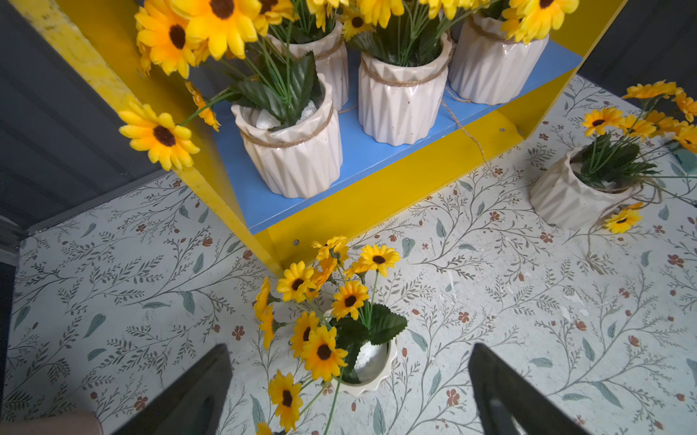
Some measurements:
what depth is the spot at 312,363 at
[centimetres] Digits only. 19.6
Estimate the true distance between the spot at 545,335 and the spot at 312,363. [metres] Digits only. 0.298
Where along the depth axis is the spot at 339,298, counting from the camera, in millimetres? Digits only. 231
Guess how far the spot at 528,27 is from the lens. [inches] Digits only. 5.9
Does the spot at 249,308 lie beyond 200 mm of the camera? Yes
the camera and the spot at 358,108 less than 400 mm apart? Yes
